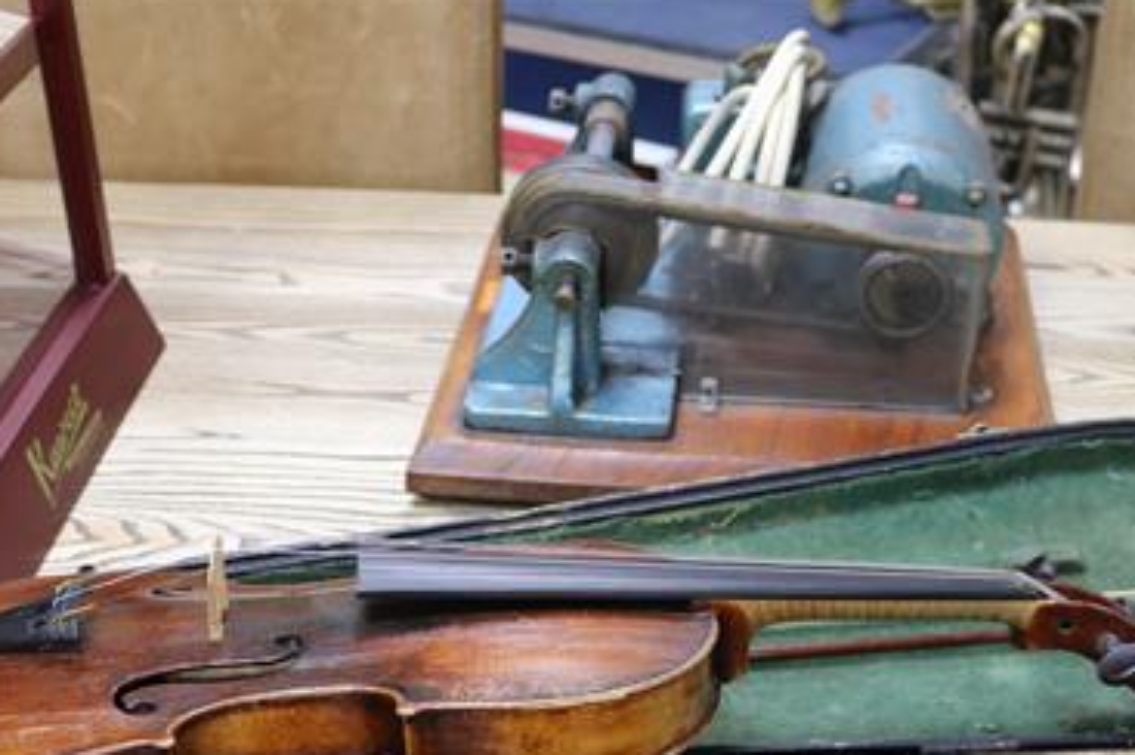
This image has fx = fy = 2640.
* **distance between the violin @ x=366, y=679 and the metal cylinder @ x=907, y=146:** 46.5cm
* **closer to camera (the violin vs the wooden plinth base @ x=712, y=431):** the violin
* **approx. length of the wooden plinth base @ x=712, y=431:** 31.5cm
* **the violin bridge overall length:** 4.1cm
